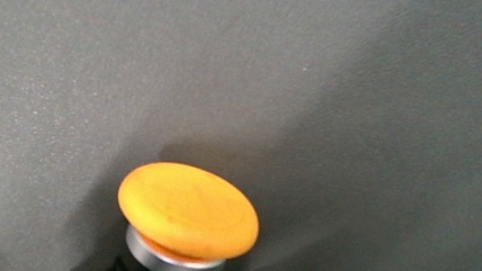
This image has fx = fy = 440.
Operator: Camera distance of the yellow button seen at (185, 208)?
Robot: It's roughly 10.5 cm from the lens.
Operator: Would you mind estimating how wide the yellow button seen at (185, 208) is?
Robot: I'd estimate 3.7 cm.
